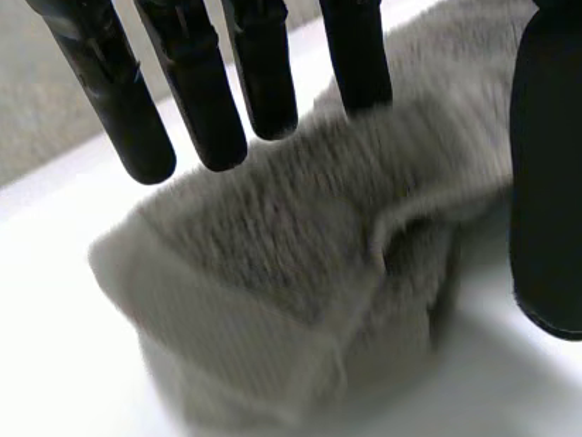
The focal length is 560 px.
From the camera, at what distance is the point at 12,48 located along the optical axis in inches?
23.85

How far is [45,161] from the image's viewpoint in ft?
2.122

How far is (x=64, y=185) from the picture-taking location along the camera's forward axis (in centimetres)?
51.9

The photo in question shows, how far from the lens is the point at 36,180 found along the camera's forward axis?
590mm

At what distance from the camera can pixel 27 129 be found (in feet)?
2.079

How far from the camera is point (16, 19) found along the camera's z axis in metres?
0.599

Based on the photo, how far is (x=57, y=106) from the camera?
2.085 feet

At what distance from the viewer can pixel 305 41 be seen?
1.979ft
